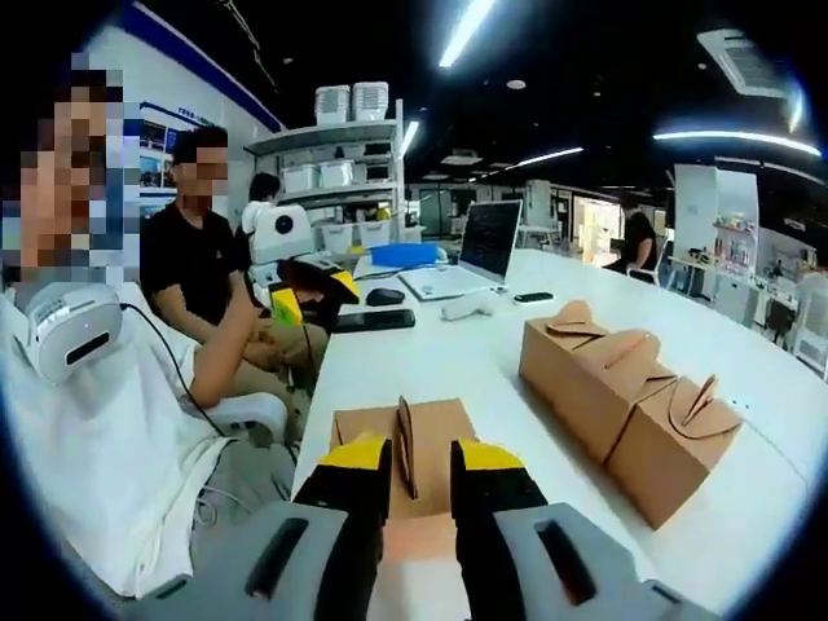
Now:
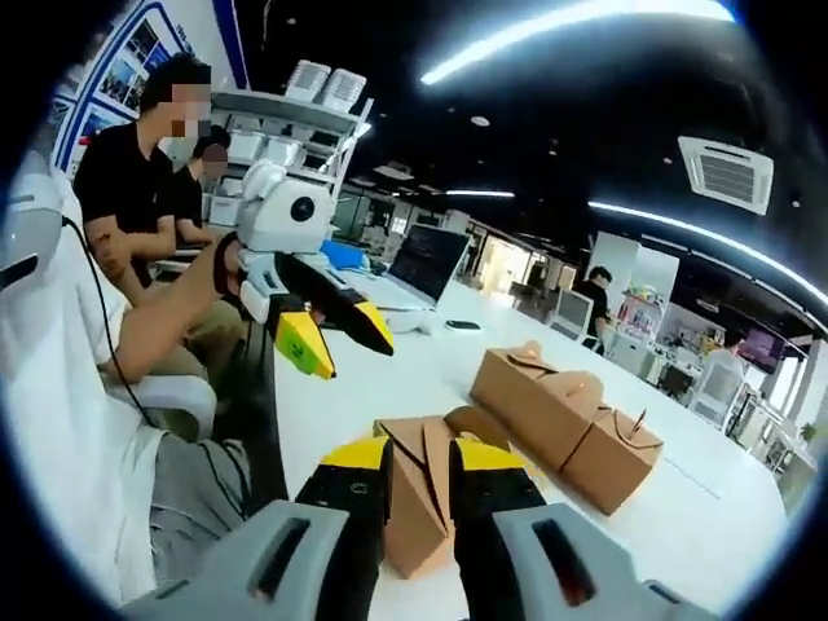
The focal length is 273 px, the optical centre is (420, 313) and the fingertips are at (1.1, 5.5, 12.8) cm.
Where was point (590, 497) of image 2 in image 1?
[635, 502]
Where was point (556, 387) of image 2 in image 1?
[596, 357]
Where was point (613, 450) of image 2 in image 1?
[662, 442]
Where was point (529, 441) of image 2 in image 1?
[572, 427]
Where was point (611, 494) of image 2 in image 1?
[659, 501]
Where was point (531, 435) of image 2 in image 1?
[573, 419]
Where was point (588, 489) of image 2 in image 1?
[632, 491]
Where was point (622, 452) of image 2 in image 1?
[672, 445]
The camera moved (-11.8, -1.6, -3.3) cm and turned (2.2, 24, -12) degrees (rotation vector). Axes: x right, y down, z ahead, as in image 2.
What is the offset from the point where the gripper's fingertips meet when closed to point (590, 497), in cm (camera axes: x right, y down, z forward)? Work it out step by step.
Match in image 1: (635, 502)
Lens distortion: too large to triangulate
Depth by eye ~ 21.7 cm
Right of the camera ~ 20.0 cm
Down from the camera ~ 21.7 cm
Offset = (right, down, depth) - fingertips = (20.0, 21.7, 21.7) - (1.1, 5.5, 12.8) = (18.9, 16.2, 8.9) cm
Between the fingers? no
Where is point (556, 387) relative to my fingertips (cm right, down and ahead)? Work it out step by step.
Match in image 1: (596, 357)
Lens distortion: large, but it mostly cancels out here
Without the rotation = (596, 357) rotated by (-2.2, -24, 12) degrees = (452, 381)
Disparity in x = 452 - 556 = -104 px
Pixels from centre = 452 - 420 = 32 px
Depth = (focal length * move right - pixels from centre * move ahead) / disparity = (273 * (-11.8) - 32 * (-3.3)) / (-104) = (-3221.4 - (-105.6)) / (-104) = -3115.8 / (-104) = 30.0 cm
Right of the camera ~ 17.1 cm
Down from the camera ~ 9.2 cm
Offset = (right, down, depth) - fingertips = (17.1, 9.2, 30.0) - (1.1, 5.5, 12.8) = (16.0, 3.7, 17.2) cm
Between the fingers? no
